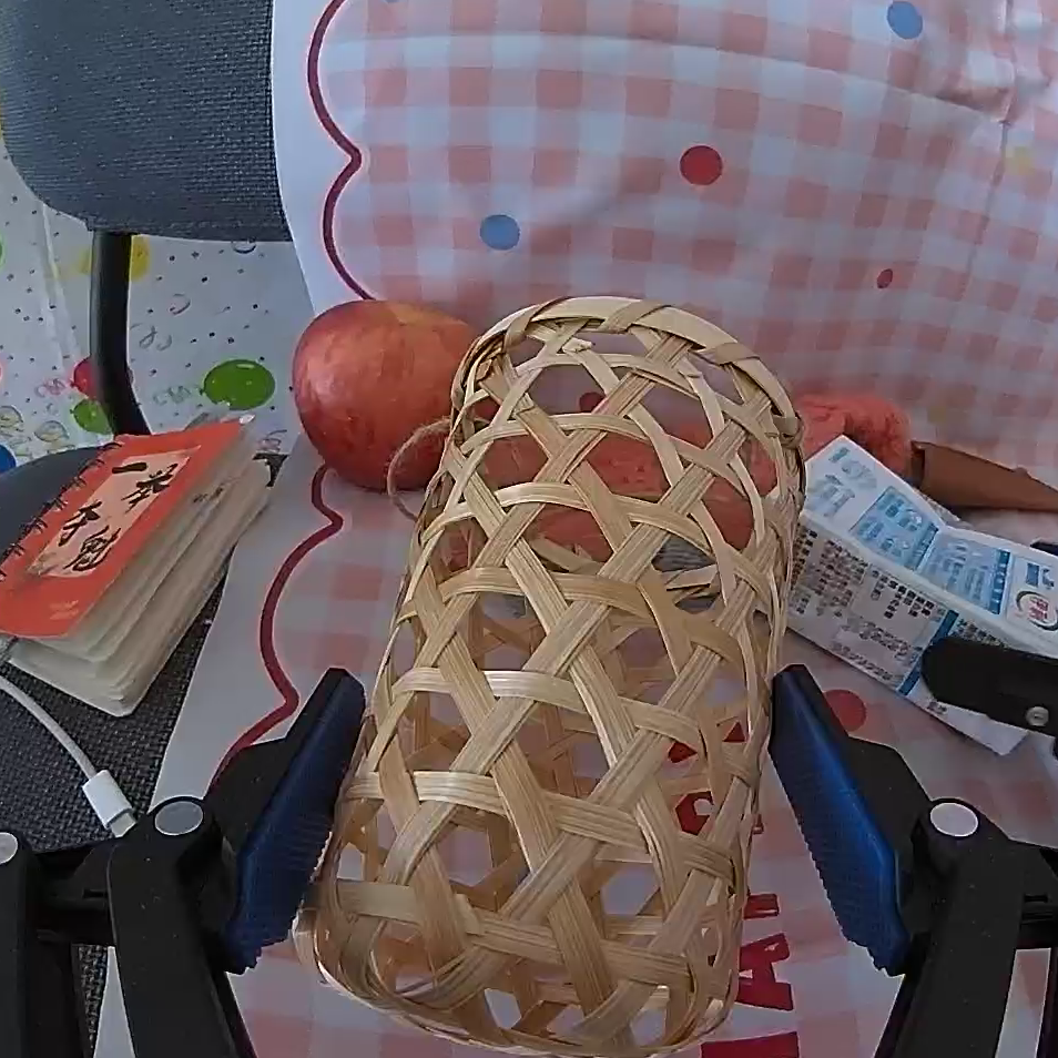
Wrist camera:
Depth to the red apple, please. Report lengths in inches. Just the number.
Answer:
8.8
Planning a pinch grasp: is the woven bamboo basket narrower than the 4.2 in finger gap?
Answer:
Yes
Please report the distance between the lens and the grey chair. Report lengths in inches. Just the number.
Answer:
6.9
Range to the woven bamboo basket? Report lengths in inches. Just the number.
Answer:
3.4
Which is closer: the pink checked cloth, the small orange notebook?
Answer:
small orange notebook
